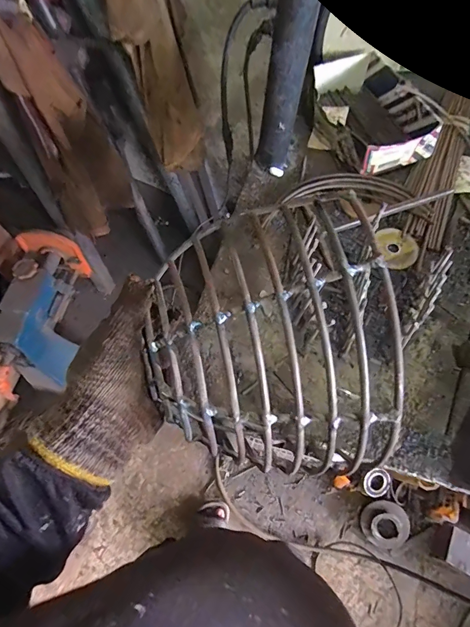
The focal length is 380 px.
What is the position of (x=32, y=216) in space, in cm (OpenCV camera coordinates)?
(-73.8, -35.2, 137.4)

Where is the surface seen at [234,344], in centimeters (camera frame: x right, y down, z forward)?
(0.0, 4.0, 48.4)

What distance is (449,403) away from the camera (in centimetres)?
46.0

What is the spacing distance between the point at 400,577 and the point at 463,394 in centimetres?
94.6

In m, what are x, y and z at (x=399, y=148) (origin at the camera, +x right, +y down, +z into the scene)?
(0.249, -0.249, 0.570)

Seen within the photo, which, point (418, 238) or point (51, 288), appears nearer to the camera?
point (418, 238)

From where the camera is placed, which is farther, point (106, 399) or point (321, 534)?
point (321, 534)

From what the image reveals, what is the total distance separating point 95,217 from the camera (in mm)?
1058

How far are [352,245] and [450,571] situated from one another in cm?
105.2

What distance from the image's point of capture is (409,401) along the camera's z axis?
0.458m

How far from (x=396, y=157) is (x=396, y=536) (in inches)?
41.80

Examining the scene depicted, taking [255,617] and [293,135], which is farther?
[293,135]

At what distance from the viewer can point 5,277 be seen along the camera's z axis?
1178 mm

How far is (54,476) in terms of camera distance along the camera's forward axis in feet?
0.867

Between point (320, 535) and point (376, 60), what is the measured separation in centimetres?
122.9

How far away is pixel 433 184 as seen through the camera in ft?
1.934

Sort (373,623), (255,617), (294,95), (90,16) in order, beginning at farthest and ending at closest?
1. (373,623)
2. (90,16)
3. (294,95)
4. (255,617)

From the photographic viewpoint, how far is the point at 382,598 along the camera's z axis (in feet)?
3.528

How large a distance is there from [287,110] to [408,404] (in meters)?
0.426

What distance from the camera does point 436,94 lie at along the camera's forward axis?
0.690 metres

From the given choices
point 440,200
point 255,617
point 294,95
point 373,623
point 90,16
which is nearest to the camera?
point 255,617

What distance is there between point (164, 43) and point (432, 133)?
0.630m

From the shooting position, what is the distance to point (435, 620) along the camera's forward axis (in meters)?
1.050
